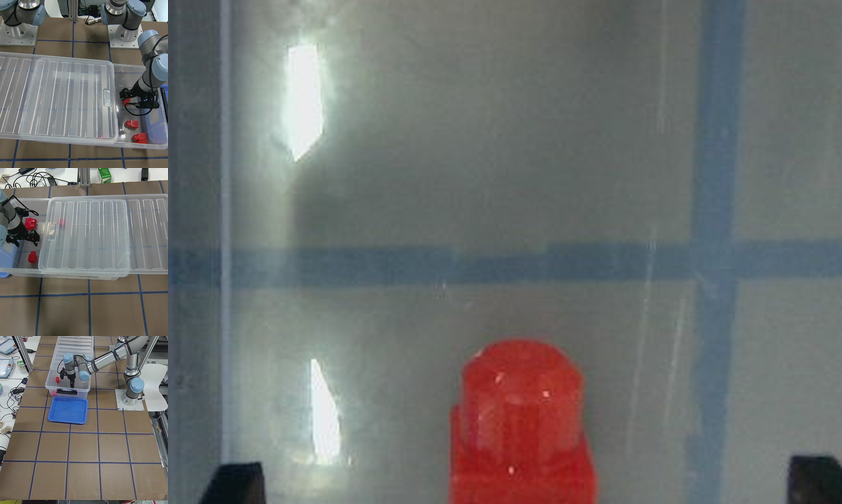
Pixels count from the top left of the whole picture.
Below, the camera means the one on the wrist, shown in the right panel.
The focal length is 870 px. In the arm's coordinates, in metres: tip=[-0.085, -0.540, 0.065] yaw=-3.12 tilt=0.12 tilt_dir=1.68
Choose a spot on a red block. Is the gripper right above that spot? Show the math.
Red block: pixel (522, 484)
Where the gripper would land: (505, 372)
Offset right in the image: about 0.003 m
Offset up in the image: about -0.021 m
Image right, in the arm's axes = (cos(yaw), sin(yaw)) = (cos(-3.12), sin(-3.12)) = (-1.000, -0.022)
Image up, in the arm's axes = (-sin(yaw), cos(yaw)) = (0.022, -1.000)
Move = offset right * image right + offset up * image up = 0.003 * (-1.000, -0.022) + (-0.021) * (0.022, -1.000) = (-0.003, 0.021) m
Target = tip + move = (-0.085, -0.540) + (-0.003, 0.021) = (-0.088, -0.519) m
Distance to move = sqrt((-0.003)^2 + 0.021^2) = 0.021 m
Lined up (within 0.02 m)? 0.021 >= 0.02, so no
